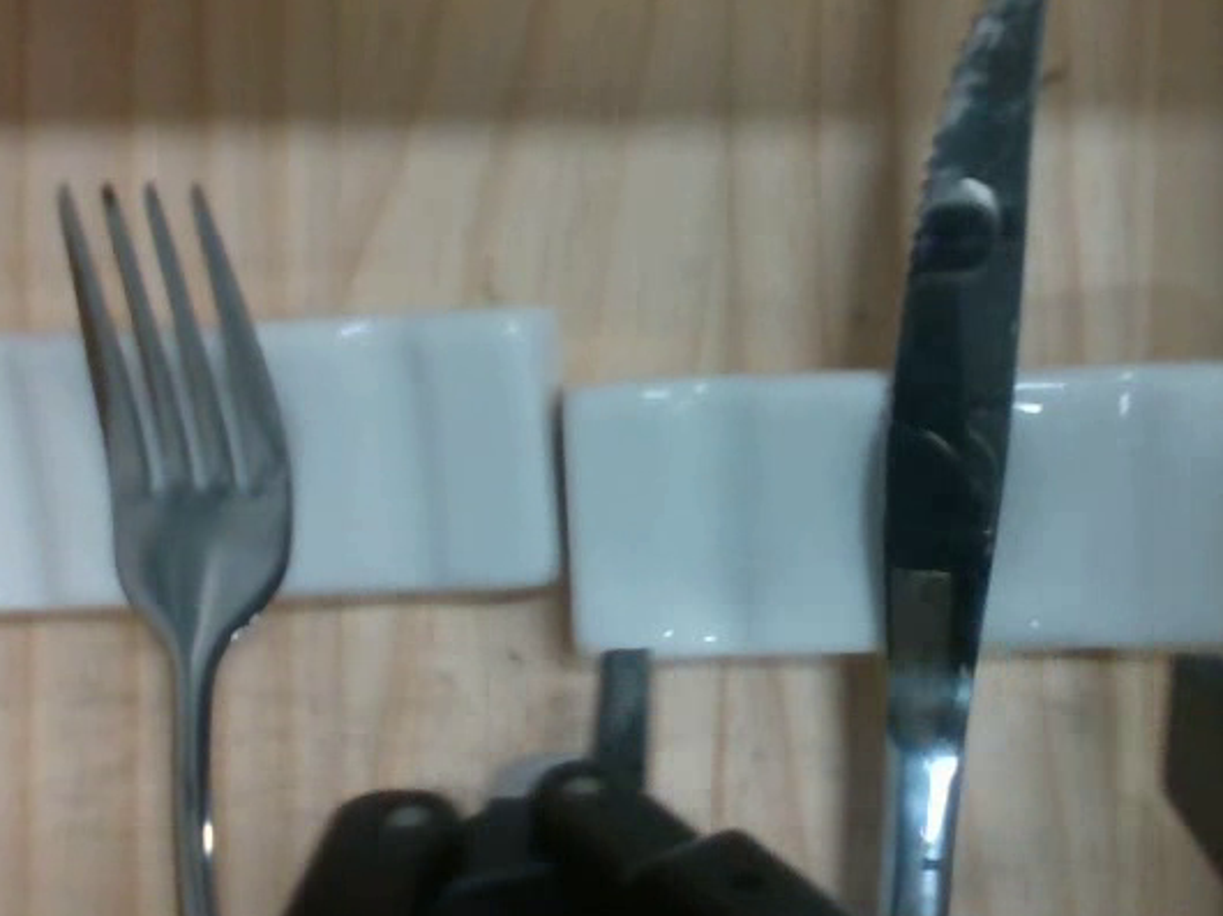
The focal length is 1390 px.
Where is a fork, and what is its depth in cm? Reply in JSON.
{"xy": [188, 501], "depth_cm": 21.5}
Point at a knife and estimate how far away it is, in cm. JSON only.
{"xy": [951, 460], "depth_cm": 20.8}
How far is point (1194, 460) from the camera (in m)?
0.208
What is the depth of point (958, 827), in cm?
23.4
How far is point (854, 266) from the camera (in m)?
0.229
